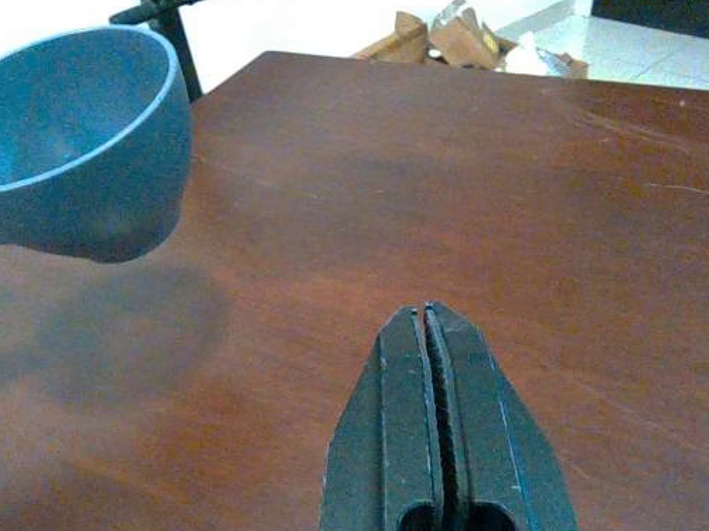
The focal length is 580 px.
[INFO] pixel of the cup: (51, 140)
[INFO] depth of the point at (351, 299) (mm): 295
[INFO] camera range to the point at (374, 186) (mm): 373
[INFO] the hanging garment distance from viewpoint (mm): no hanging garment visible
